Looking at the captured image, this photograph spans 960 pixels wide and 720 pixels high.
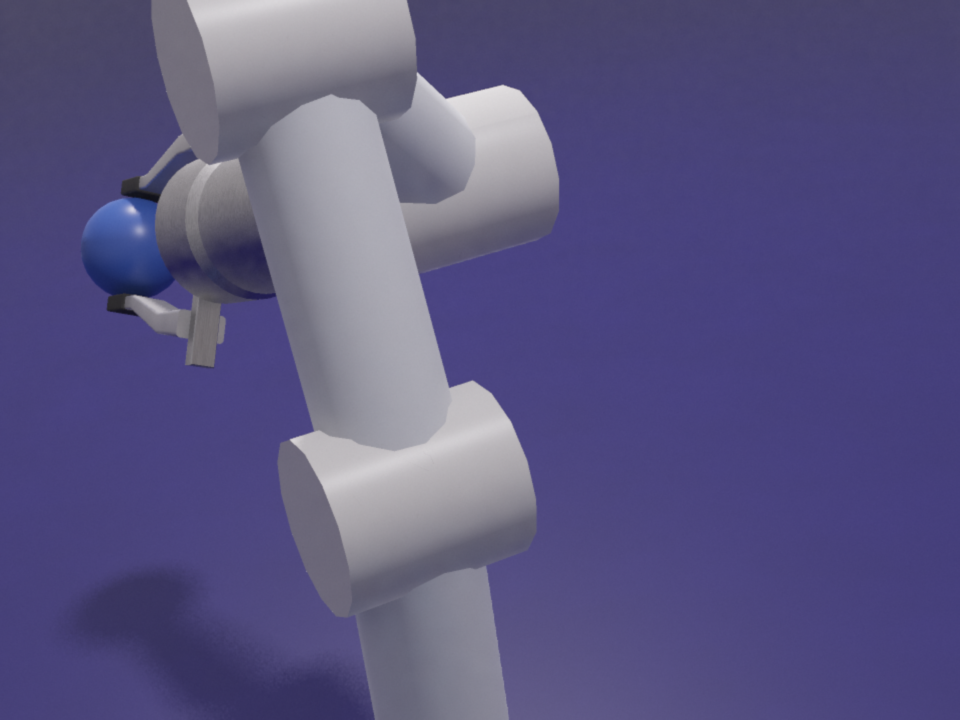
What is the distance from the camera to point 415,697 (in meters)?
0.502

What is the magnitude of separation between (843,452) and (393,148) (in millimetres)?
404

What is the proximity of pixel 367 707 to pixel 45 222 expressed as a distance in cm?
91.7

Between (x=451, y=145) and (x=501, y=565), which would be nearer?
(x=451, y=145)

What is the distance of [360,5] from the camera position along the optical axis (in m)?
0.458

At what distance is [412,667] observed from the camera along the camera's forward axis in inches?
19.57

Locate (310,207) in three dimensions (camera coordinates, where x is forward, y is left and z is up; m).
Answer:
(0.464, 0.051, 0.046)

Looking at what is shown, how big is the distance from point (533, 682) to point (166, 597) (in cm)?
21.2

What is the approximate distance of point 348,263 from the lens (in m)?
0.466

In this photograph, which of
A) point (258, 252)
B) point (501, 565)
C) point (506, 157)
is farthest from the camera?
point (501, 565)

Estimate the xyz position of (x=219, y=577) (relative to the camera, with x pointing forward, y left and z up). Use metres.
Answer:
(0.786, 0.133, -0.111)

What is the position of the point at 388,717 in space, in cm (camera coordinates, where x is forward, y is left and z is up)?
(51.2, 3.0, -11.9)

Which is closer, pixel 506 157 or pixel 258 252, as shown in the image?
pixel 506 157

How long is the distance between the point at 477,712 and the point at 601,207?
809 mm

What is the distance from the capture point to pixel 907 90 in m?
1.489

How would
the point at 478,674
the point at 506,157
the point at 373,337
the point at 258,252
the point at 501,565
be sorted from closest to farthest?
the point at 373,337, the point at 478,674, the point at 506,157, the point at 258,252, the point at 501,565

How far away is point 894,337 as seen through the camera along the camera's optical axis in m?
0.952

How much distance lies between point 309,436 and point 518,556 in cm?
30.3

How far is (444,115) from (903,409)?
430 mm

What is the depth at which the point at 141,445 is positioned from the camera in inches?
37.45

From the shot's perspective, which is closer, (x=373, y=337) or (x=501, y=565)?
(x=373, y=337)

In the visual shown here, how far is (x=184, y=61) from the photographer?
465 millimetres

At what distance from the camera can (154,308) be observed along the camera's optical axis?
2.411 feet
